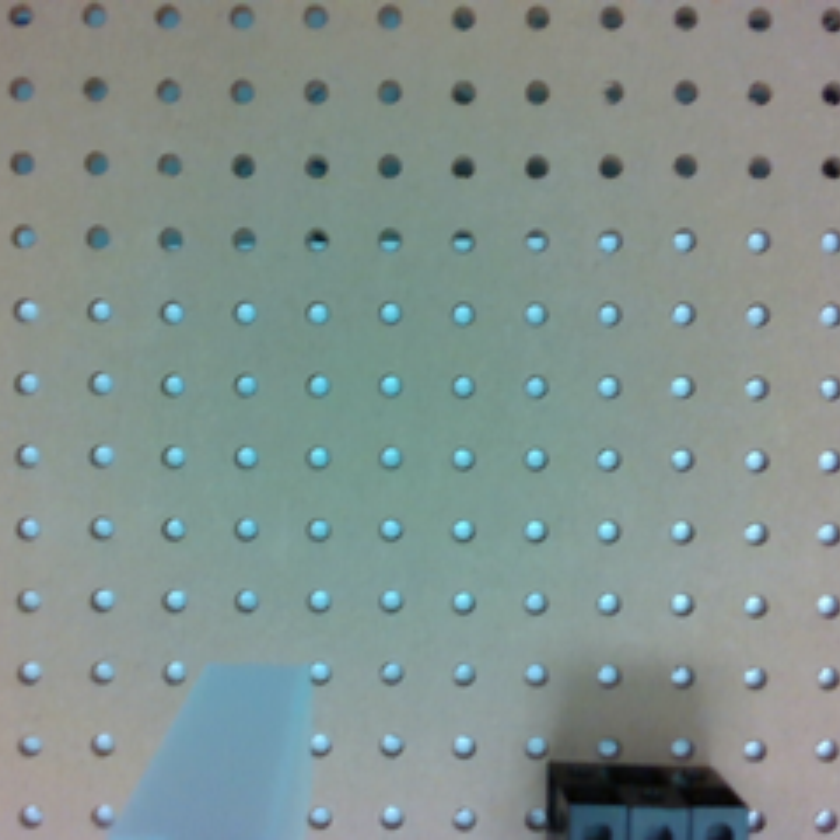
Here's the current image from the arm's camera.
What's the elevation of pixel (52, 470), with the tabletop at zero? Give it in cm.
It's 0.0 cm up.
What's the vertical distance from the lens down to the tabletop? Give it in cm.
The camera is at 37.4 cm.
